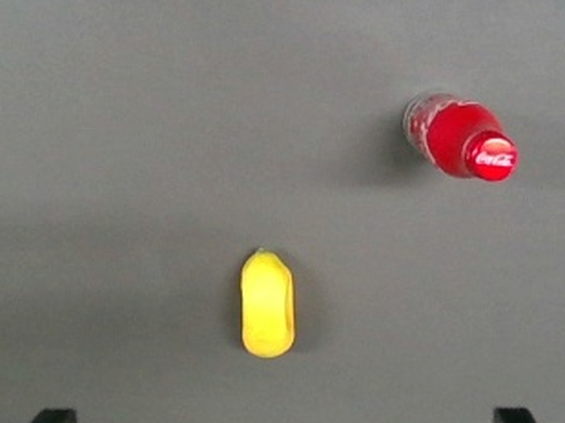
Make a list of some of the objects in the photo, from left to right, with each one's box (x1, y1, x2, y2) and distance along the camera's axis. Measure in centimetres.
- yellow block: [241, 250, 295, 357]; 58.0 cm
- red coca-cola bottle: [405, 93, 518, 182]; 47.8 cm

